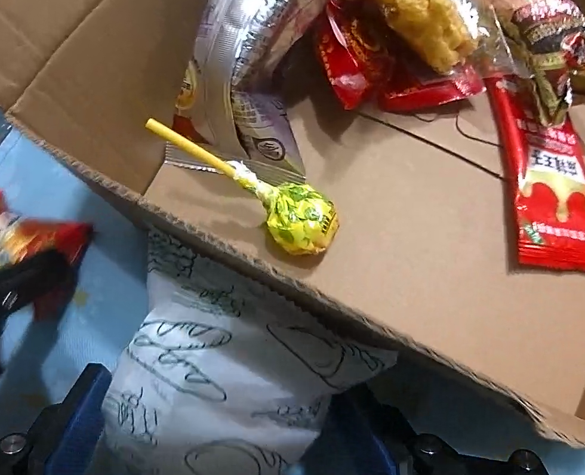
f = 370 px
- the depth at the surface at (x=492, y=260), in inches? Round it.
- Its depth is about 6 in.
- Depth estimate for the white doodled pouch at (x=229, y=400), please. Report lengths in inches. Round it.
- It's 3 in away.
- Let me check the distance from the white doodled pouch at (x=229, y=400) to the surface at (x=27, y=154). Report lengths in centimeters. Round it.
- That's roughly 19 cm.
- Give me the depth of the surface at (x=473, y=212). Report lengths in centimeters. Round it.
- I'd say 15 cm.
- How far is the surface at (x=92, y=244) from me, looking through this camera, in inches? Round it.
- 6 in from the camera.
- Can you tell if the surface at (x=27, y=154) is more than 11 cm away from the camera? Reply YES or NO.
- YES
